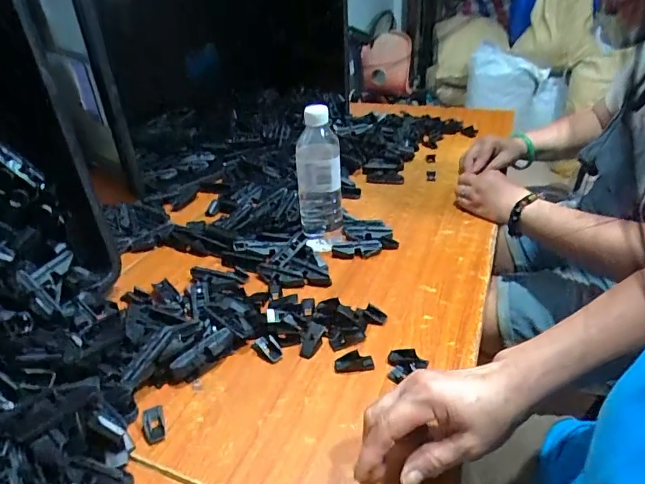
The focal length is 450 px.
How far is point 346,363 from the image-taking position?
486 millimetres

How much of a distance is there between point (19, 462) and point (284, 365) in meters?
0.247

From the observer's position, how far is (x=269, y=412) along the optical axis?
441mm

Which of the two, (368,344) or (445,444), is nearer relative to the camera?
(445,444)

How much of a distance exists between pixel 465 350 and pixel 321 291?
200 mm

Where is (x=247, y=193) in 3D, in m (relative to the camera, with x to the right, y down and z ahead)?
(-0.144, -0.092, 0.858)

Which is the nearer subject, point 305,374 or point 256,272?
point 305,374

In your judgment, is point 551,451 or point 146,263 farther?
point 146,263

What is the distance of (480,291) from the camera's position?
23.24 inches

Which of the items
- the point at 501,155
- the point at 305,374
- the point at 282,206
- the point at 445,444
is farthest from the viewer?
the point at 501,155

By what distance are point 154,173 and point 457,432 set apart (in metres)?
0.787

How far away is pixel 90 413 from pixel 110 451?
0.038 meters

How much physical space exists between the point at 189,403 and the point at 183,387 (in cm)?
2.3

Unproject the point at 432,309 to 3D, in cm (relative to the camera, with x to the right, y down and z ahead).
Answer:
(14.0, 8.5, 57.1)

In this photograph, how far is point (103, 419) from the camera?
38.8 cm

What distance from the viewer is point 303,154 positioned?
2.116 feet

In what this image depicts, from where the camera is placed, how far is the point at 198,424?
17.10 inches

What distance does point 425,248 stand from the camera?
0.709 meters

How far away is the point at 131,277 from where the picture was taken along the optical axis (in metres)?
0.668

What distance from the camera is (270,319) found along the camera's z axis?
21.29 inches

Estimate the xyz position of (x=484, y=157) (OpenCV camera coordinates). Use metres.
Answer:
(0.324, -0.170, 0.899)

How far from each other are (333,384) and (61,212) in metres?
0.402

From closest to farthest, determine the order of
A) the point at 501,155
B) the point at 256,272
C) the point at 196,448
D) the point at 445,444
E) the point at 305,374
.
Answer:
1. the point at 445,444
2. the point at 196,448
3. the point at 305,374
4. the point at 256,272
5. the point at 501,155
